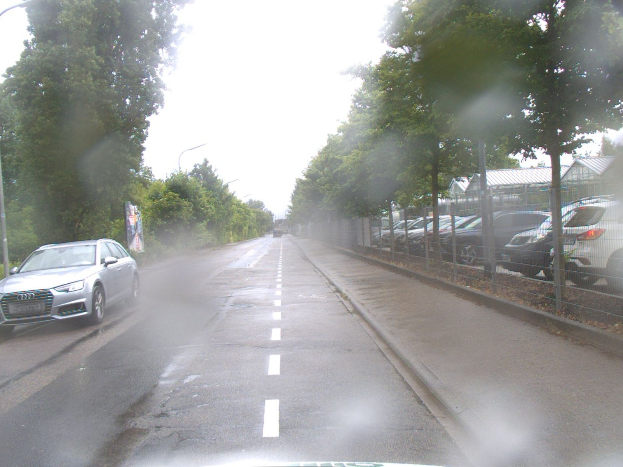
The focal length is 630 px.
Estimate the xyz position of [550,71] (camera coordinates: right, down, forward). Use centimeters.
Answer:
(366, -237, 969)

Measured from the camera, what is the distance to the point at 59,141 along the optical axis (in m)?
32.6

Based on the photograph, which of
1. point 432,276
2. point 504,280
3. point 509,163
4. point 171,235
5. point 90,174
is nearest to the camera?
point 504,280

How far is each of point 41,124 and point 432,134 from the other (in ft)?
77.7

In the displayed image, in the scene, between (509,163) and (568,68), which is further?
(509,163)

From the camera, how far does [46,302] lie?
420 inches

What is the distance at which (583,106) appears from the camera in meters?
9.11

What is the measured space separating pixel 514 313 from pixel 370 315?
2280 mm

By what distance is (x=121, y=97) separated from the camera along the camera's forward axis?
3590 cm

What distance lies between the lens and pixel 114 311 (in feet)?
37.2

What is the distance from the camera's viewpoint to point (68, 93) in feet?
110

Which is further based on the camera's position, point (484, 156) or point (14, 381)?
point (484, 156)

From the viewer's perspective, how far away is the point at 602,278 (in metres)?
7.20

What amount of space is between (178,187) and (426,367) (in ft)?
159

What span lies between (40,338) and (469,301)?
24.2ft

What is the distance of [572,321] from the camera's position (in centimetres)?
760

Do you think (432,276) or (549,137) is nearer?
(549,137)

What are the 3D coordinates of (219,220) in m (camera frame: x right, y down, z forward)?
(-10.12, -1.41, 69.27)

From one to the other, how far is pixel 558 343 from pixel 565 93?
4.78m

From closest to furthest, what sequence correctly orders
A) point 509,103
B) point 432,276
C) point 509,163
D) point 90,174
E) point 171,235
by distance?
point 509,103 → point 432,276 → point 509,163 → point 90,174 → point 171,235

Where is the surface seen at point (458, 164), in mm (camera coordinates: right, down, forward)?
(3907, -1751, 16721)

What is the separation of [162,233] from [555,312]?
45369 millimetres

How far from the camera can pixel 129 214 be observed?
115 ft
